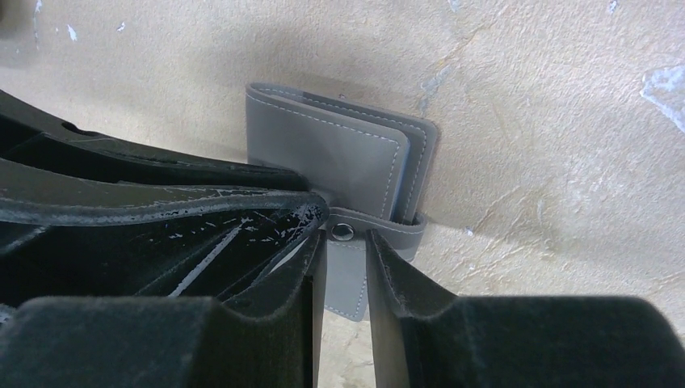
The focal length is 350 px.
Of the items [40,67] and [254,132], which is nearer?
[254,132]

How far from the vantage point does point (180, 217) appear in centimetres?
10.1

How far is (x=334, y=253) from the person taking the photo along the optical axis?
0.17m

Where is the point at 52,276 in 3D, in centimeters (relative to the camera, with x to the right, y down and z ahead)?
(-7.5, 1.9, 8.7)

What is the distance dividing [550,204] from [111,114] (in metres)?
0.23

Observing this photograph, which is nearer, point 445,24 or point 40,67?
point 445,24

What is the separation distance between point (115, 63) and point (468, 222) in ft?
0.64

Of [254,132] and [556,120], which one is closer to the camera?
[556,120]

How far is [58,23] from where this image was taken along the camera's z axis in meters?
0.18

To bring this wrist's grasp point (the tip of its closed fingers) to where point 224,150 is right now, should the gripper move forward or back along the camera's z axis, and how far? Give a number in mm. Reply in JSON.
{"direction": "forward", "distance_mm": 33}

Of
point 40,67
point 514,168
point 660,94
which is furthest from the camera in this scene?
point 40,67

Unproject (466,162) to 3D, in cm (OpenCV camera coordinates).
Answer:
(4.7, -1.5, 14.0)

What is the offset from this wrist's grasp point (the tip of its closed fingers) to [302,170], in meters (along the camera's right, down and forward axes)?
(-0.018, -0.028, -0.002)

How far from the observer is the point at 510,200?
140 mm

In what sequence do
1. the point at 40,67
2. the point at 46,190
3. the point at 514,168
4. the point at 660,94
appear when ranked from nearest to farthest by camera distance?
1. the point at 46,190
2. the point at 660,94
3. the point at 514,168
4. the point at 40,67

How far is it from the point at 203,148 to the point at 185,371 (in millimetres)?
173

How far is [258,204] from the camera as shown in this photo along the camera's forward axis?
114 millimetres

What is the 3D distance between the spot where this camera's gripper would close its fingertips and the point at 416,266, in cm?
4.6

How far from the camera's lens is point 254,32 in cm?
14.5

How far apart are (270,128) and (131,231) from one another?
0.224ft

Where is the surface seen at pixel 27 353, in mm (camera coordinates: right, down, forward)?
(-29, 14, 31)

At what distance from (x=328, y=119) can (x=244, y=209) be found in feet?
0.16

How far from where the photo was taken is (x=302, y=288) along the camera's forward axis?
85 millimetres

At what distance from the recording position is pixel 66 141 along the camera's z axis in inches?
3.89

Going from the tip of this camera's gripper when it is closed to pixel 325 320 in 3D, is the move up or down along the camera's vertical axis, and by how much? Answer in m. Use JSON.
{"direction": "down", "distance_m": 0.061}

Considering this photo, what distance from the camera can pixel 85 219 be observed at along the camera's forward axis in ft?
0.26

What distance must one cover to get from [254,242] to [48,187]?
0.06m
